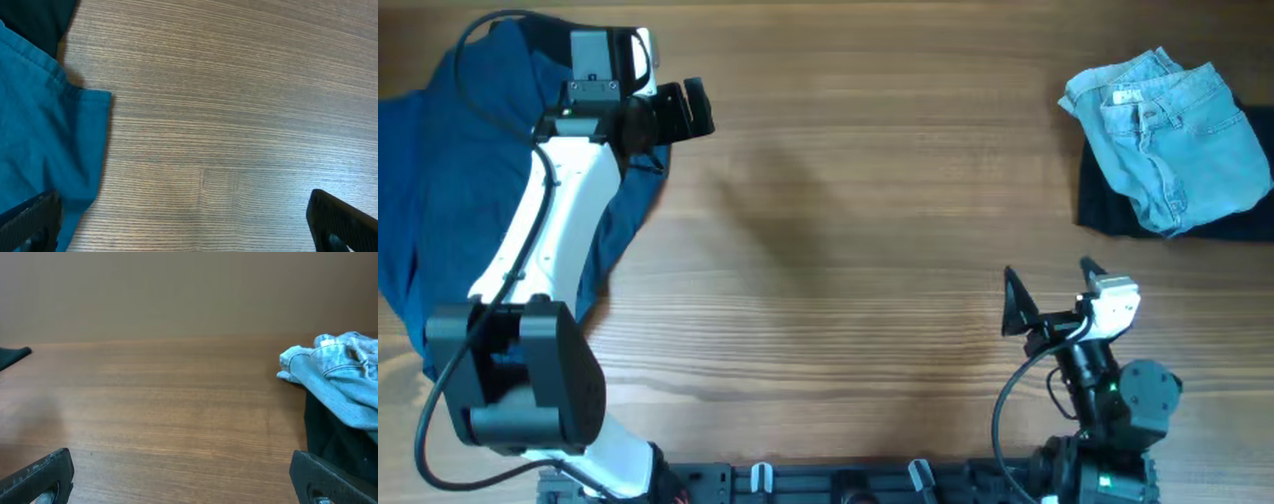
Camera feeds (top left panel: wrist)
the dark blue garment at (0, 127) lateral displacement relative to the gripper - 15.4 centimetres to the left
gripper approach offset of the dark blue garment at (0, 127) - 11.1 centimetres
